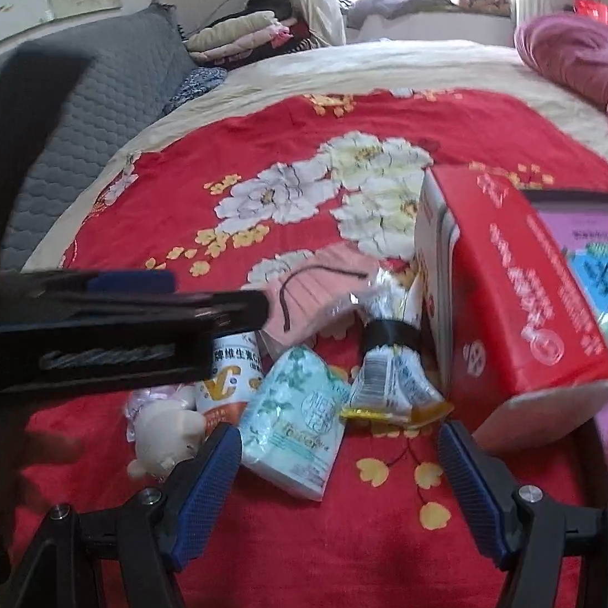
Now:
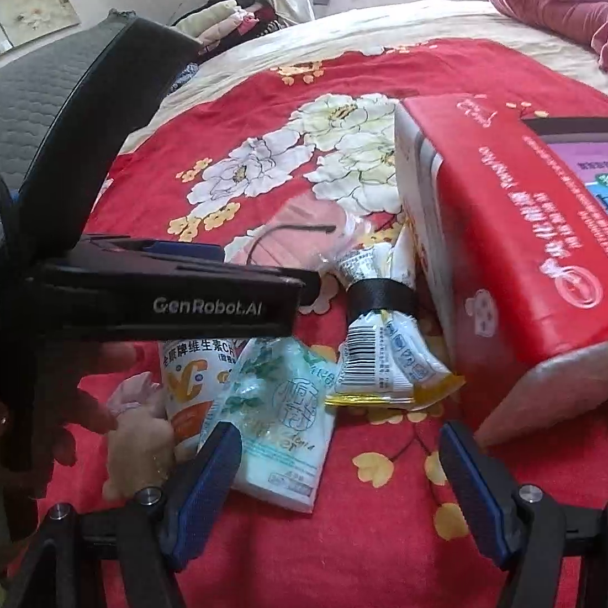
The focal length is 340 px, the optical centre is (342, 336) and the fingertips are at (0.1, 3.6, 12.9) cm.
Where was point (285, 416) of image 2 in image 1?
[310, 420]
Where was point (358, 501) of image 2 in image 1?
[358, 495]
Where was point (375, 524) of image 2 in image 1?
[371, 516]
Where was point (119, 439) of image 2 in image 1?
[148, 425]
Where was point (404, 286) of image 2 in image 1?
[412, 328]
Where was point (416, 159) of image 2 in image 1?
[437, 226]
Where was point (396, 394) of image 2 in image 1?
[398, 413]
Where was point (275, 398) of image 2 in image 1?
[304, 405]
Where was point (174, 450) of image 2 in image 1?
[203, 441]
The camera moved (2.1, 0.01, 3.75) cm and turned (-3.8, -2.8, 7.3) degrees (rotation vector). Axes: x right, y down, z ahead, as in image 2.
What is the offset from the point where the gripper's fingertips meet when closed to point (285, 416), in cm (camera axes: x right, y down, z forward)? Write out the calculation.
Same point in image 1: (310, 420)
Lens distortion: small
With the camera's turn undone = (310, 420) rotated by (3.8, 2.8, -7.3) degrees = (336, 399)
Disparity in x = 336 - 285 = 51 px
Pixels from centre = 336 - 342 = -6 px
Depth = (focal length × move right - pixels from centre × move ahead) / disparity = (340 × 2.1 - (-6) × 3.75) / 51 = (714 - (-22.5)) / 51 = 736.5 / 51 = 14.4 cm
Right of the camera = (x - centre x) × depth / focal length = (285 - 342) × 14.4 / 340 = -2.4 cm
Down from the camera = (y - centre y) × depth / focal length = (416 - 336) × 14.4 / 340 = 3.4 cm
Offset = (right, down, depth) - fingertips = (-2.4, 3.4, 14.4) - (0.1, 3.6, 12.9) = (-2.5, -0.2, 1.5) cm
Would the fingertips close on that exact spot? maybe
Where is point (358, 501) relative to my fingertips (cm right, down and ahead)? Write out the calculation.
Same point in image 1: (358, 495)
Lens distortion: noticeable, but triangulation still works here
With the camera's turn undone = (358, 495) rotated by (3.8, 2.8, -7.3) degrees = (392, 465)
Disparity in y = 465 - 501 = -36 px
Pixels from centre = 465 - 336 = 129 px
Depth = (focal length × move down - pixels from centre × move ahead) / disparity = (340 × 0.01 - 129 × 3.75) / (-36) = (3.4 - 483.75) / (-36) = -480.35 / (-36) = 13.3 cm
Right of the camera ≈ 0.7 cm
Down from the camera ≈ 7.0 cm
Offset = (right, down, depth) - fingertips = (0.7, 7.0, 13.3) - (0.1, 3.6, 12.9) = (0.6, 3.4, 0.4) cm
Would the fingertips close on that exact spot? no
